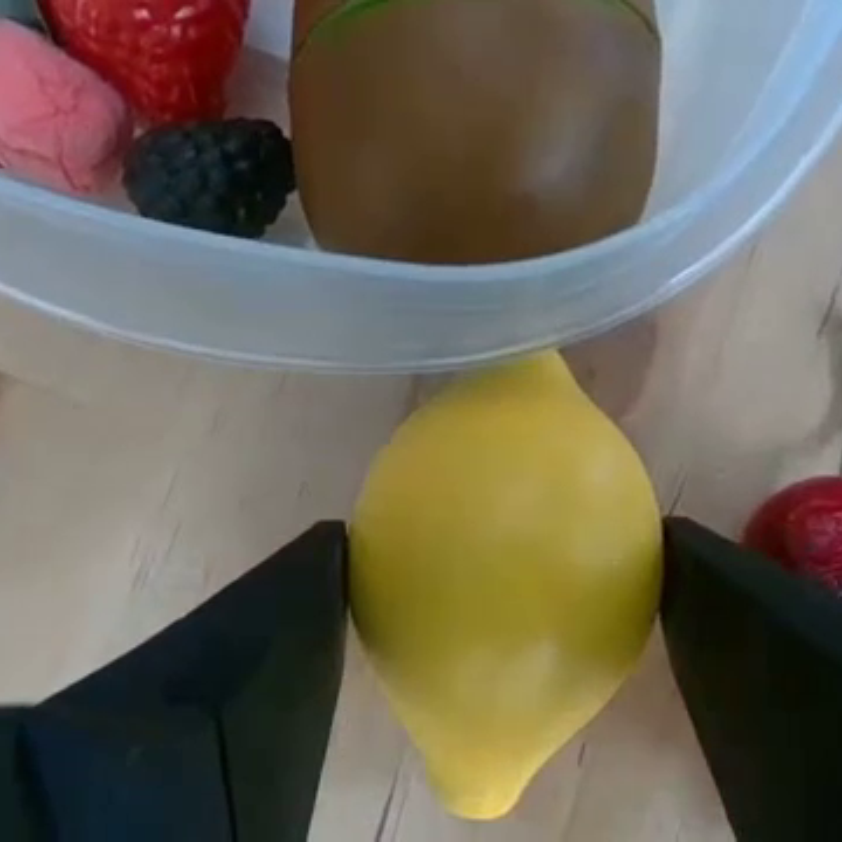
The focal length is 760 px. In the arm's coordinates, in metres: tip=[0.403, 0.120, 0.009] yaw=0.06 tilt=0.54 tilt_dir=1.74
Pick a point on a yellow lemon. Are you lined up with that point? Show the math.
Yellow lemon: at (506, 518)
Where the gripper would land: (513, 555)
Gap right in the picture ≈ -0.002 m
Gap up in the picture ≈ 0.004 m
Picture right, in the arm's axes = (cos(yaw), sin(yaw)) = (cos(0.06), sin(0.06)) = (0.998, 0.060)
Picture up, in the arm's axes = (-sin(yaw), cos(yaw)) = (-0.060, 0.998)
Move = gap right × picture right + gap up × picture up = -0.002 × (0.998, 0.060) + 0.004 × (-0.060, 0.998) = (-0.002, 0.004) m
Goal = tip + move = (0.403, 0.120) + (-0.002, 0.004) = (0.401, 0.124) m
Distance to move = √((-0.002)² + 0.004²) = 0.004 m
Lined up (within 0.02 m)? 0.004 < 0.02, so yes
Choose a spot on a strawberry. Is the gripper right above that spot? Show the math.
Strawberry: at (157, 45)
Where the gripper would land: (513, 555)
Gap right in the picture ≈ -0.053 m
Gap up in the picture ≈ 0.075 m
Picture right, in the arm's axes = (cos(yaw), sin(yaw)) = (cos(0.06), sin(0.06)) = (0.998, 0.060)
Picture up, in the arm's axes = (-sin(yaw), cos(yaw)) = (-0.060, 0.998)
Move = gap right × picture right + gap up × picture up = -0.053 × (0.998, 0.060) + 0.075 × (-0.060, 0.998) = (-0.057, 0.072) m
Goal = tip + move = (0.403, 0.120) + (-0.057, 0.072) = (0.346, 0.192) m
Distance to move = √((-0.057)² + 0.072²) = 0.092 m
Lined up (within 0.02 m)? 0.092 ≥ 0.02, so no
